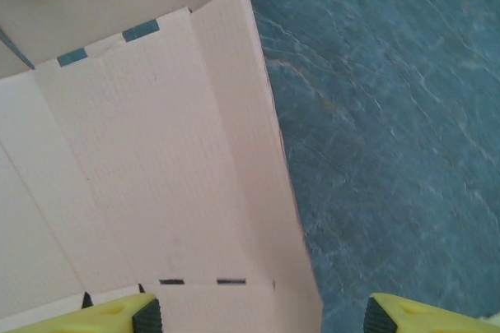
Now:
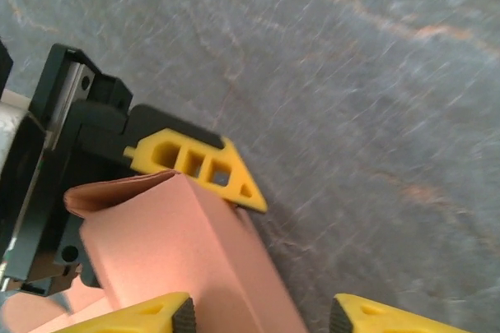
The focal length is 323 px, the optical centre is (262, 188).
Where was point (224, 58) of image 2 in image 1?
hidden
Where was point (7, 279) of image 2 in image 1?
out of view
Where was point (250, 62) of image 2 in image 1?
hidden
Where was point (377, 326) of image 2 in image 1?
on the gripper
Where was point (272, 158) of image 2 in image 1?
hidden
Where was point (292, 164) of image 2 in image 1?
hidden
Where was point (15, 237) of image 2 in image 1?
out of view
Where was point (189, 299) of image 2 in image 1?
on the gripper
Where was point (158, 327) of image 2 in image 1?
on the gripper
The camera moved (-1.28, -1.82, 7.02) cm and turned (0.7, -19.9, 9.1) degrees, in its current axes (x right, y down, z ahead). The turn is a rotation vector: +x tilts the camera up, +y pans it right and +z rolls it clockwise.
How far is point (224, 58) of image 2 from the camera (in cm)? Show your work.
Same point in image 1: hidden, so can't triangulate
Estimated depth ≈ 25.4 cm
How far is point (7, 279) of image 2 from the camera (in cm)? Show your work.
Same point in image 1: out of view, so can't triangulate
Estimated depth ≈ 11.8 cm
